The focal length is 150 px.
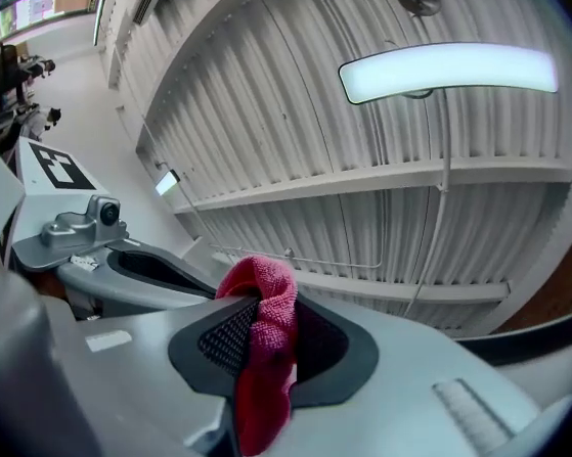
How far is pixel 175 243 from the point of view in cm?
321.3

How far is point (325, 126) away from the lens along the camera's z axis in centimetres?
99.7

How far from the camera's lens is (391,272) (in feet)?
5.542

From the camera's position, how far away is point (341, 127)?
956 millimetres

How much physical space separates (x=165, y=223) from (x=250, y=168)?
285.9cm

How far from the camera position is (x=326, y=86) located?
2.610 ft

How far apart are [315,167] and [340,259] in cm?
121.7

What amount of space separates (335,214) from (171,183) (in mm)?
2303

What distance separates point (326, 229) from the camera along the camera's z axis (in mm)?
1697

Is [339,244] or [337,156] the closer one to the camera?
[337,156]

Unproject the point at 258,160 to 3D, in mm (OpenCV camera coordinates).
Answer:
(-279, -698, 1480)

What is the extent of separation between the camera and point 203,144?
1.656 m

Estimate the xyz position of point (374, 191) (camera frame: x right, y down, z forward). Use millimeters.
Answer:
(729, -295, 1174)

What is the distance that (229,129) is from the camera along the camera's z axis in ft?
4.450

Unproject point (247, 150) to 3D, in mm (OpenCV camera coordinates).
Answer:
(-398, -801, 1460)

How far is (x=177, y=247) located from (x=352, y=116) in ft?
13.339

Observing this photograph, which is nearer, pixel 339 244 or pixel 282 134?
pixel 282 134

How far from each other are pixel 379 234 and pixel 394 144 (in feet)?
2.832

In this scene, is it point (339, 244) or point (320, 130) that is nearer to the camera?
point (320, 130)

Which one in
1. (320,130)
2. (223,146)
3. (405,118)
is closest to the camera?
(405,118)

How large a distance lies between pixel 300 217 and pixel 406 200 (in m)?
1.059

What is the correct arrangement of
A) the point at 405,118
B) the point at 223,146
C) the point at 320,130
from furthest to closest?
the point at 223,146 > the point at 320,130 > the point at 405,118

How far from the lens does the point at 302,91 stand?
887mm
